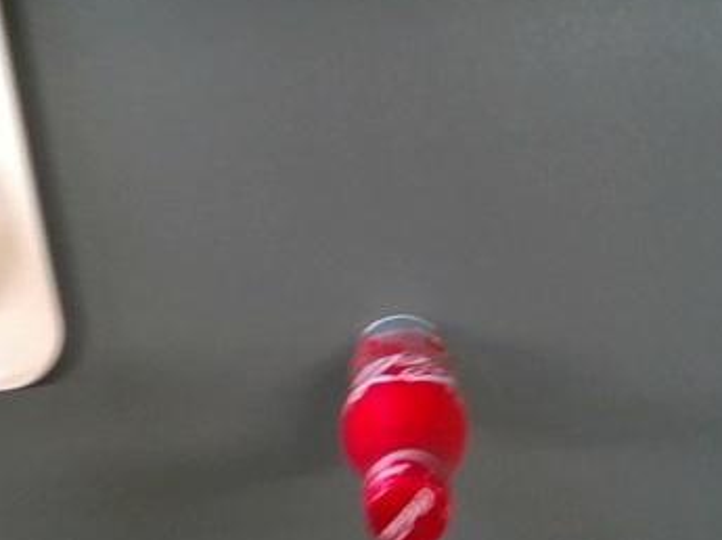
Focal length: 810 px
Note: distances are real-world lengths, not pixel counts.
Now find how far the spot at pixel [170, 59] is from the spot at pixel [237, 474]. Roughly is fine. ~9 inches
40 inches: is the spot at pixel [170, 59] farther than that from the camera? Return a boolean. false
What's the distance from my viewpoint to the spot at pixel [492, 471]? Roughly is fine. ~17 inches
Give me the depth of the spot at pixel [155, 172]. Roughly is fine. ~16 inches
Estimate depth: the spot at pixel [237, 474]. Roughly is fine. ~17 inches
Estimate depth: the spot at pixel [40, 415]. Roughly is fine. ~17 inches
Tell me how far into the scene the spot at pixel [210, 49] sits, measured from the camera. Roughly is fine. ~16 inches
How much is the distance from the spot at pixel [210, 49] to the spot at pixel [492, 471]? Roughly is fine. ~11 inches
